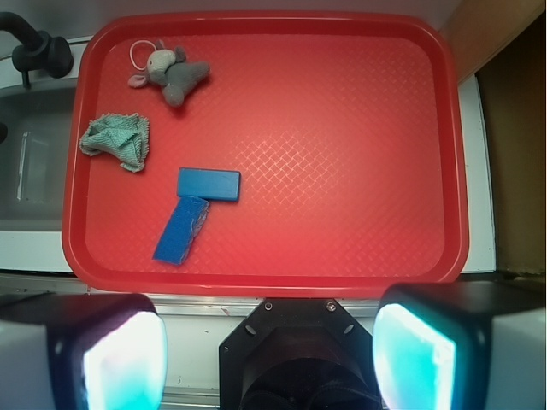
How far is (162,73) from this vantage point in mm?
291

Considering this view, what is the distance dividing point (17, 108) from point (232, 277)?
13.35 inches

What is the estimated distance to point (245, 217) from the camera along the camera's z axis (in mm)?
293

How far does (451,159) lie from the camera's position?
0.922 ft

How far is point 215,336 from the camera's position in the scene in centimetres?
28.6

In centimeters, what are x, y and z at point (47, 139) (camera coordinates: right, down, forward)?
(-25.2, -8.3, 31.8)

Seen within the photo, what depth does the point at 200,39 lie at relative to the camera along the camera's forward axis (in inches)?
12.34

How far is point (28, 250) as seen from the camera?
31.0 cm

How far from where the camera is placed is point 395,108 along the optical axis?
29.8 centimetres

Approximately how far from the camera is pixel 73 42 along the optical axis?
0.33m

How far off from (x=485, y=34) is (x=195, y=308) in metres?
0.40

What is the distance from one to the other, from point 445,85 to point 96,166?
0.39 m

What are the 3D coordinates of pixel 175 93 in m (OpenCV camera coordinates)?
(-0.088, -0.121, 0.290)

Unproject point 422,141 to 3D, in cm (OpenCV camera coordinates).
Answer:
(17.4, -7.2, 29.3)

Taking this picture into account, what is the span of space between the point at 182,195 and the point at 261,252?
0.10 meters

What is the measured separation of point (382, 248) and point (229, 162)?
18.1 centimetres

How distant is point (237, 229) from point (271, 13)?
0.24 metres

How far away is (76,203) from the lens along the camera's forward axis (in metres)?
0.29
